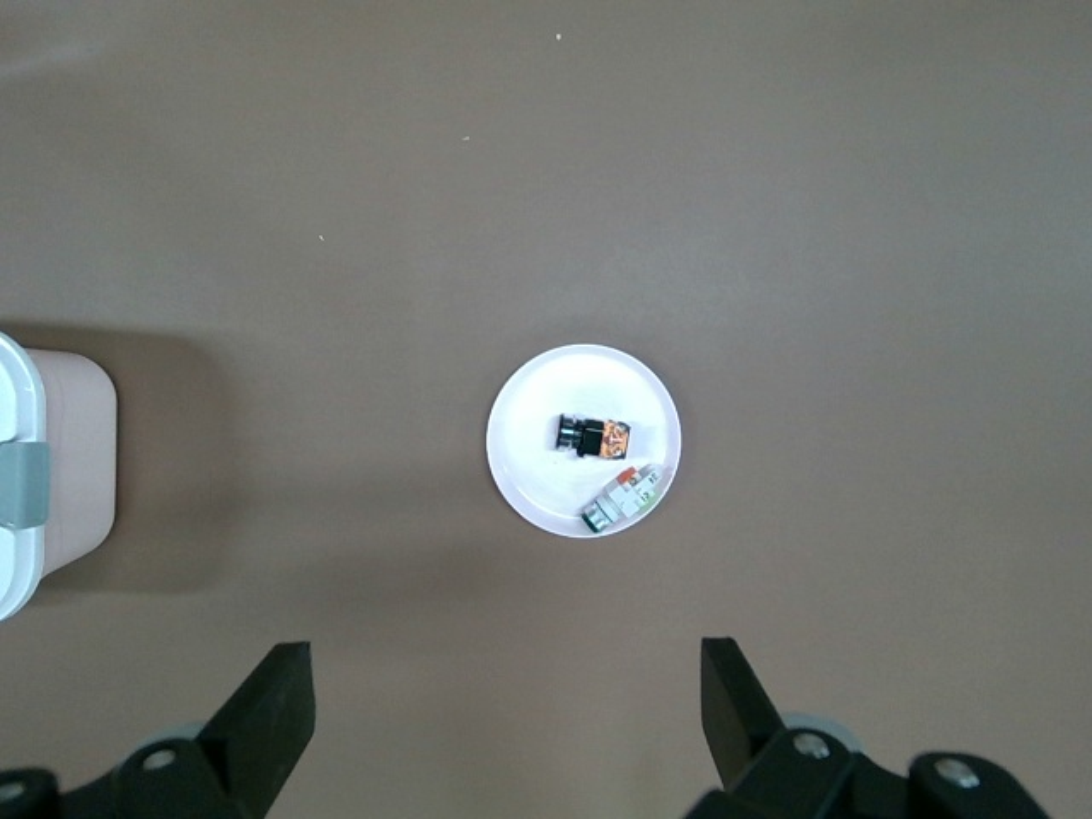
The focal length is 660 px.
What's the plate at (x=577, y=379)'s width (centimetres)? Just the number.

18.6

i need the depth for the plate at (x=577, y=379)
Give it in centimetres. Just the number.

64.3

